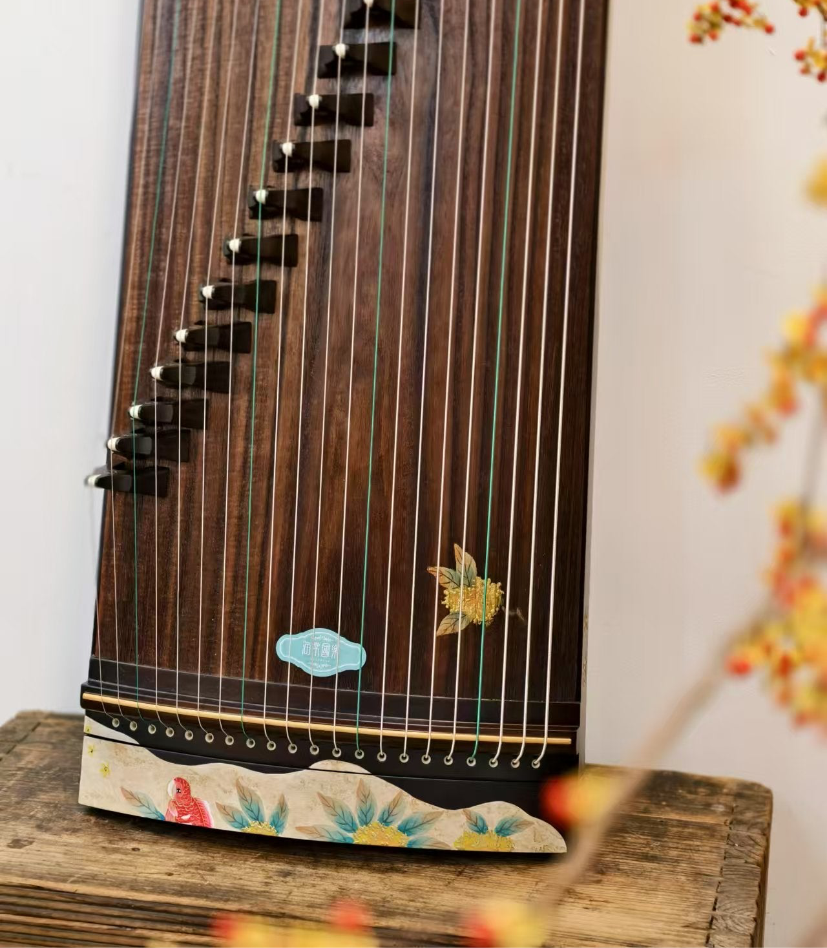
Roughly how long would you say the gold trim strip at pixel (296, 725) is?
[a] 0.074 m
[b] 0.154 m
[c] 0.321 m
[c]
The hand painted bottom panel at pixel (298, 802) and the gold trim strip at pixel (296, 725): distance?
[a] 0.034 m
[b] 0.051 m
[b]
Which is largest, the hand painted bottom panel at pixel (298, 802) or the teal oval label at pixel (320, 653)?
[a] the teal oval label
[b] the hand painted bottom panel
[b]
